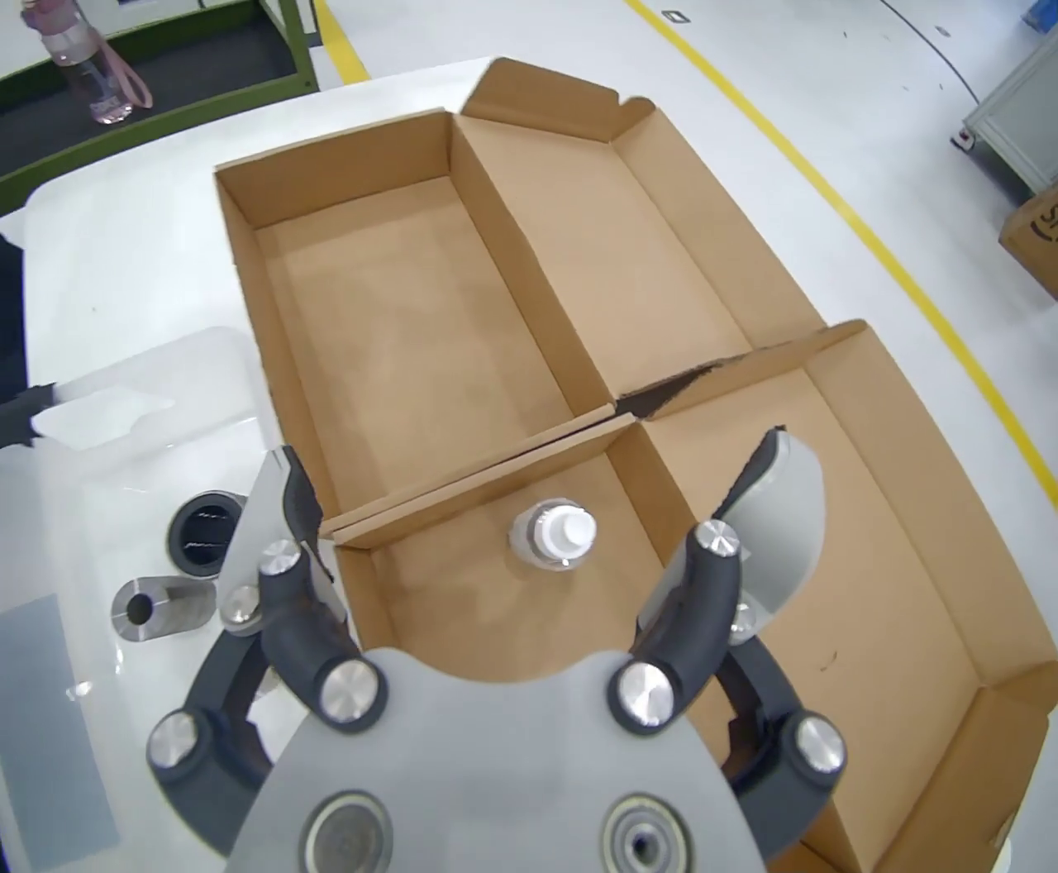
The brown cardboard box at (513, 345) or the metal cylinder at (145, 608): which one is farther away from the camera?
For the brown cardboard box at (513, 345) versus the metal cylinder at (145, 608), the deeper object is the brown cardboard box.
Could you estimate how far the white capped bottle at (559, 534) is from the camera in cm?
From the viewpoint of this photo, the white capped bottle at (559, 534) is 18.1 cm away.
